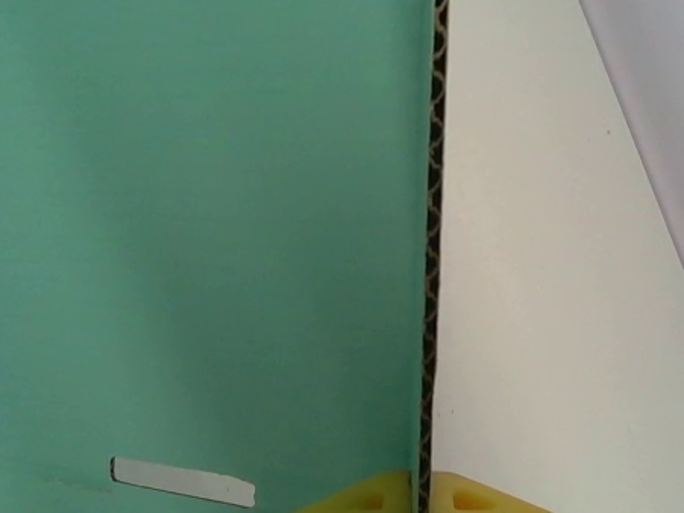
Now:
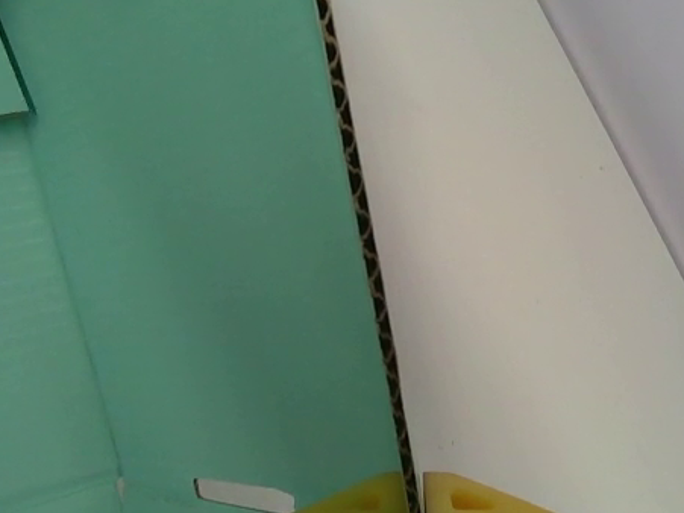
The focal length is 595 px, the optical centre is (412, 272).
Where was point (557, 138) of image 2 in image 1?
[567, 98]
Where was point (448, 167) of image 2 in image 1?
[459, 120]
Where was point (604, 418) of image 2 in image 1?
[596, 391]
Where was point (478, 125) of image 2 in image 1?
[491, 76]
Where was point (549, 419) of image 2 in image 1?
[545, 391]
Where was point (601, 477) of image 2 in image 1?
[590, 450]
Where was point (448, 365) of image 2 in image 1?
[450, 331]
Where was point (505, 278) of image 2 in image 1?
[510, 242]
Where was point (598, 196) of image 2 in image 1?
[603, 162]
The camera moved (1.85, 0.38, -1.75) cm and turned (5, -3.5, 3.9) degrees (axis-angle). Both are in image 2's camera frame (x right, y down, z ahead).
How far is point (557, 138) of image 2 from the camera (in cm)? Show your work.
Same point in image 1: (567, 98)
Lens distortion: small
Without the rotation = (567, 98) rotated by (-5, 3.5, -3.9) degrees = (592, 139)
Parallax in x = 592 - 557 = 35 px
Pixels from centre = 592 - 412 = 180 px
Depth = (focal length * move right - pixels from centre * move ahead) / parallax = (595 * 1.85 - 180 * (-1.75)) / 35 = (1100.75 - (-315)) / 35 = 1415.75 / 35 = 40.5 cm
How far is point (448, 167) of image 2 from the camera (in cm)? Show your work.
Same point in image 1: (459, 120)
Lens distortion: small
Without the rotation = (459, 120) rotated by (-5, 3.5, -3.9) degrees = (486, 169)
Parallax in x = 486 - 448 = 38 px
Pixels from centre = 486 - 412 = 74 px
Depth = (focal length * move right - pixels from centre * move ahead) / parallax = (595 * 1.85 - 74 * (-1.75)) / 38 = (1100.75 - (-129.5)) / 38 = 1230.25 / 38 = 32.4 cm
